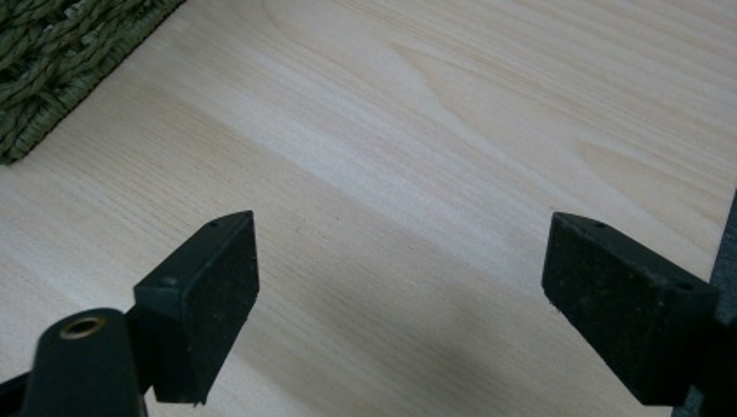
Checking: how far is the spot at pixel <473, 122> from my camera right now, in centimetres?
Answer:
~15.1 centimetres
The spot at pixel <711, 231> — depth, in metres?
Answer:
~0.137 metres
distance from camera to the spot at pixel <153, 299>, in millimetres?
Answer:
~62 millimetres
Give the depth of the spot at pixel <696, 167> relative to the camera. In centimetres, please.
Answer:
~14.5 centimetres
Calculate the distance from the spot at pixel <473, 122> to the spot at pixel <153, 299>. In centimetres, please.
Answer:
~12.8 centimetres
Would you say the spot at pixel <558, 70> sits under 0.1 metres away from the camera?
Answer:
no
